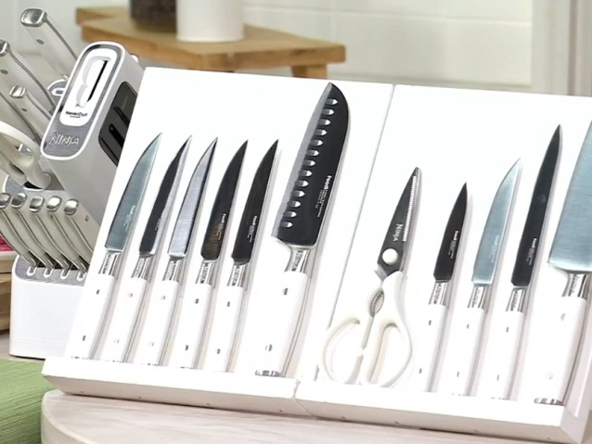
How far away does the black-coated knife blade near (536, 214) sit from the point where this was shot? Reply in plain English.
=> About 1.69 m.
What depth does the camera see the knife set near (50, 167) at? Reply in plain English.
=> That's 1.92 m.
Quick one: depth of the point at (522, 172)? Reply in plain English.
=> I'd say 1.72 m.
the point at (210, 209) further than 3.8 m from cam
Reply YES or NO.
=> NO
